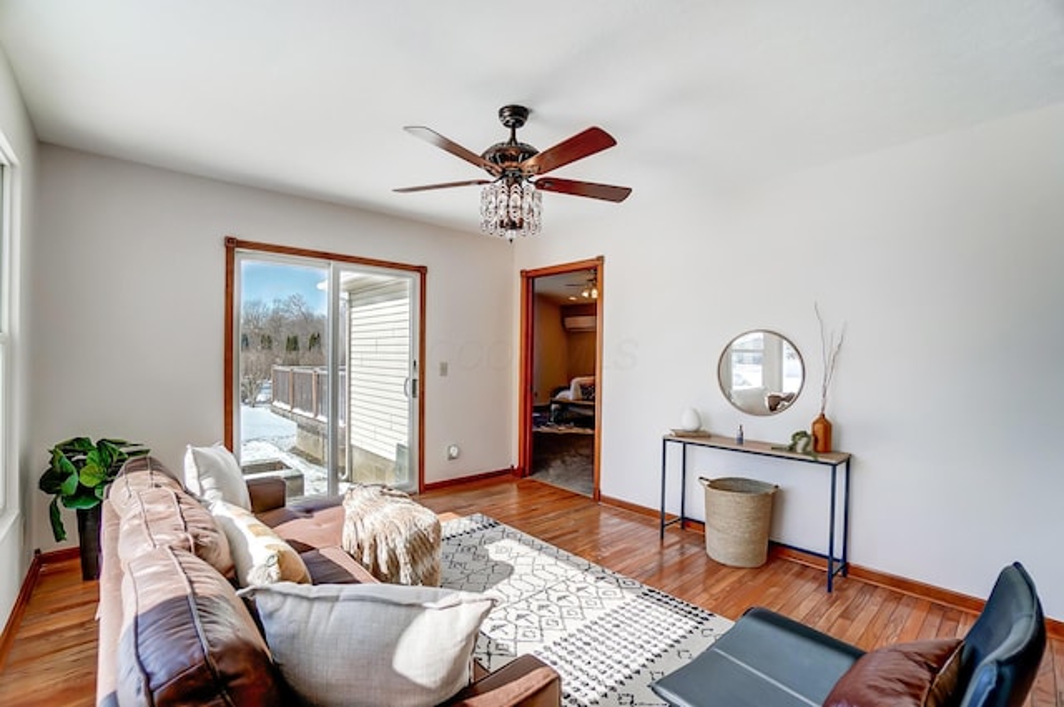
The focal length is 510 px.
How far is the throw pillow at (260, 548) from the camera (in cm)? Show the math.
Edges: (209, 504), (311, 582)
Real span ≈ 39.1 cm
Apparent span = √((311 − 209)² + (582 − 504)²) = 128 px
Distance = focal length × real span ÷ apparent span = 510 × 39.1 ÷ 128 = 155.8 cm
